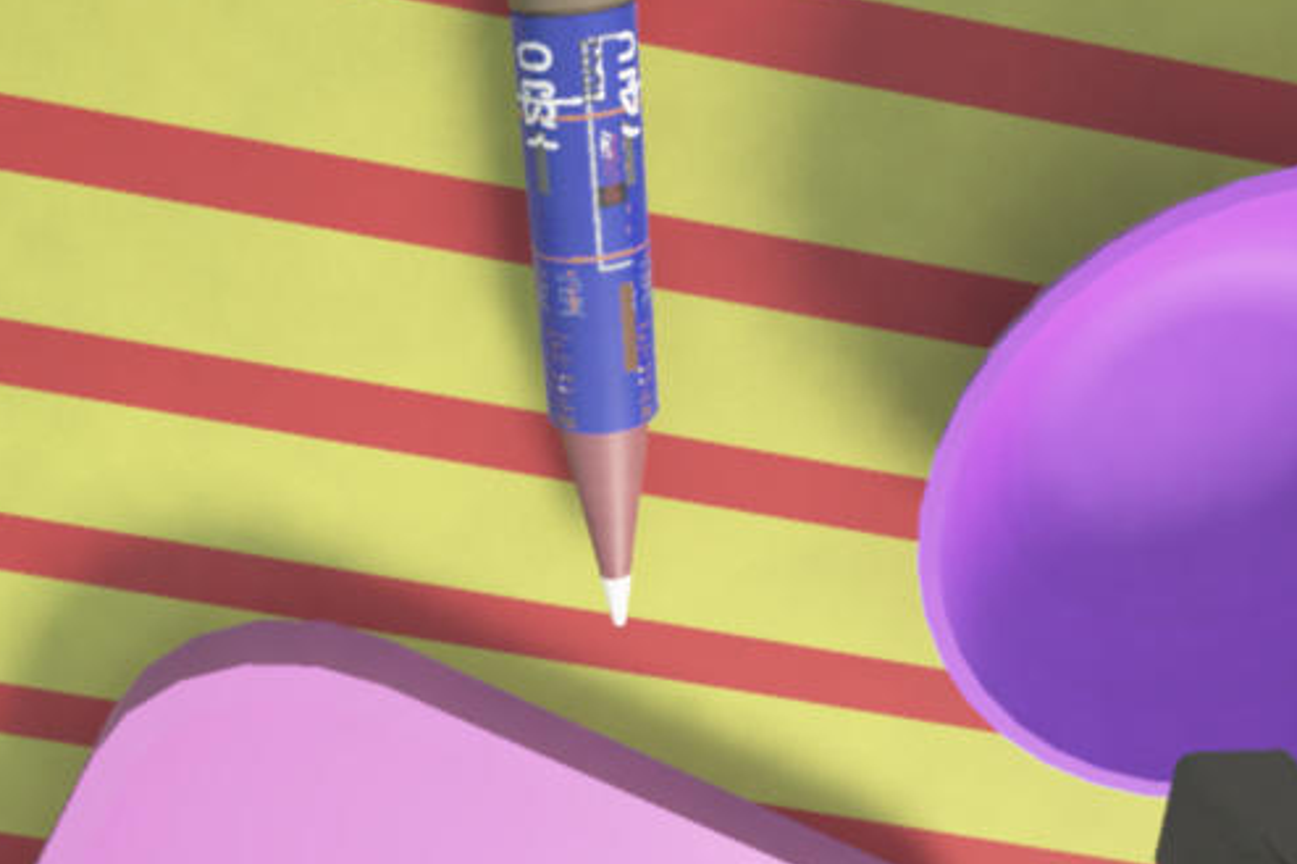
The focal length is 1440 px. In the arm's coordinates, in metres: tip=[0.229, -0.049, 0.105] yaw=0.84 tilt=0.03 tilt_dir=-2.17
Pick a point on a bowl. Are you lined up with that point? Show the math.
Bowl: pixel (1201, 489)
Going straight down, the gripper lands at: (518, 313)
Gap right in the image ≈ 0.113 m
Gap up in the image ≈ -0.033 m
Image right, in the arm's axes = (cos(yaw), sin(yaw)) = (cos(0.84), sin(0.84)) = (0.667, 0.745)
Image up, in the arm's axes = (-sin(yaw), cos(yaw)) = (-0.745, 0.667)
Move = gap right * image right + gap up * image up = 0.113 * (0.667, 0.745) + (-0.033) * (-0.745, 0.667) = (0.100, 0.062) m
Target = tip + move = (0.229, -0.049) + (0.100, 0.062) = (0.329, 0.013) m
Distance to move = sqrt(0.100^2 + 0.062^2) = 0.118 m
Lined up (within 0.02 m)? 0.118 >= 0.02, so no
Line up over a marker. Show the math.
Marker: pixel (589, 208)
Going straight down, the gripper lands at: (518, 313)
Gap right in the image ≈ 0.011 m
Gap up in the image ≈ 0.022 m
Image right, in the arm's axes = (cos(yaw), sin(yaw)) = (cos(0.84), sin(0.84)) = (0.667, 0.745)
Image up, in the arm's axes = (-sin(yaw), cos(yaw)) = (-0.745, 0.667)
Move = gap right * image right + gap up * image up = 0.011 * (0.667, 0.745) + 0.022 * (-0.745, 0.667) = (-0.009, 0.023) m
Target = tip + move = (0.229, -0.049) + (-0.009, 0.023) = (0.220, -0.026) m
Distance to move = sqrt((-0.009)^2 + 0.023^2) = 0.025 m
Lined up before moving (within 0.02 m)? 0.025 >= 0.02, so no
